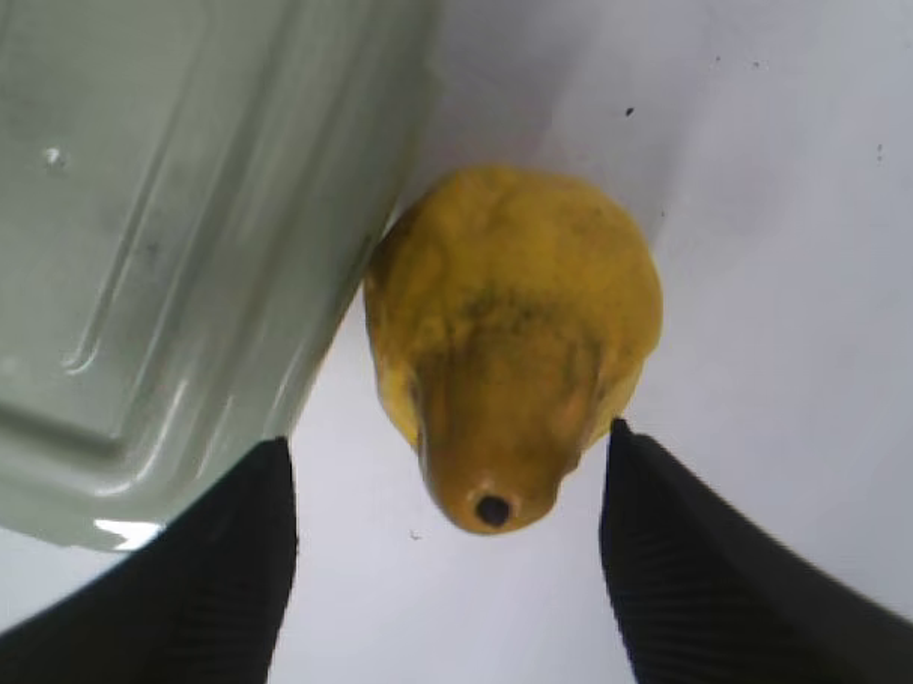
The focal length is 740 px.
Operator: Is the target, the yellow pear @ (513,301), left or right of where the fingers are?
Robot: Right.
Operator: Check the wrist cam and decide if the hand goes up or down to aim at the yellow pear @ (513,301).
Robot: Up.
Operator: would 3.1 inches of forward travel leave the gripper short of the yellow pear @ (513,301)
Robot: No.
